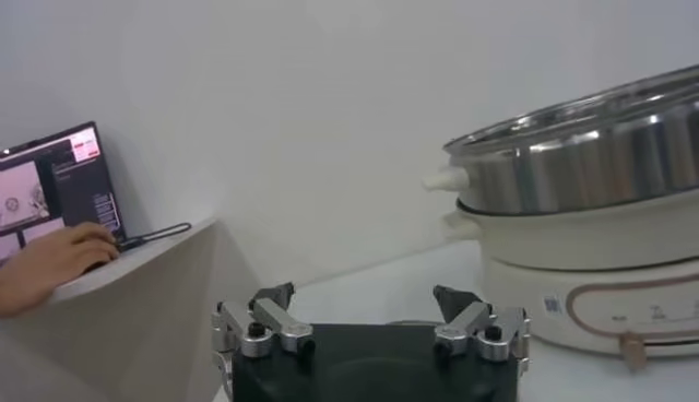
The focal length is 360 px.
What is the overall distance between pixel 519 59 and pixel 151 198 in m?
0.802

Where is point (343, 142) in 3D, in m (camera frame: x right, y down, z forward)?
(-0.013, -0.130, 0.726)

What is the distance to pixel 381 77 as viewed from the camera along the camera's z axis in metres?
0.704

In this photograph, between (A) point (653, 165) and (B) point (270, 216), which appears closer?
(A) point (653, 165)

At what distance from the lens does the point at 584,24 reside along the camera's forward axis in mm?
666

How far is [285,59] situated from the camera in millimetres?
713

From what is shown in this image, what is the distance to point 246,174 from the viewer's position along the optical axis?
2.460ft

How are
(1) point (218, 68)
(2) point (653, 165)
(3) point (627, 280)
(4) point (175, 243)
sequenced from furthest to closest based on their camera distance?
1. (1) point (218, 68)
2. (4) point (175, 243)
3. (3) point (627, 280)
4. (2) point (653, 165)

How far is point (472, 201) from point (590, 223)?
4.63 inches

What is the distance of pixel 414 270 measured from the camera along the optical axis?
2.186 feet

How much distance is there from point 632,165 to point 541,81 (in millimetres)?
490

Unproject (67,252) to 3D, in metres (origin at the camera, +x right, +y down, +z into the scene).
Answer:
(-0.378, 0.061, 0.478)

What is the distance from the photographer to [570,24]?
2.191 feet

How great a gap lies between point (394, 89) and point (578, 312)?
0.516m

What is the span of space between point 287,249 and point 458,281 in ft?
1.185

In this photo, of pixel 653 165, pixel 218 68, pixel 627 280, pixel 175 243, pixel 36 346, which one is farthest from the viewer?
pixel 36 346

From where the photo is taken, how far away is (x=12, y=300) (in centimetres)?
42.0

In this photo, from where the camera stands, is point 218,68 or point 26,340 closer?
point 218,68

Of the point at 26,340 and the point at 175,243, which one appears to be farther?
the point at 26,340

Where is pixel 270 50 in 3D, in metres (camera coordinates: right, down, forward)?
(-0.158, -0.310, 0.712)

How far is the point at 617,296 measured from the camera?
0.303 metres

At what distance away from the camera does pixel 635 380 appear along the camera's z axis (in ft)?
0.981

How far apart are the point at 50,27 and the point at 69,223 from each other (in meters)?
0.410
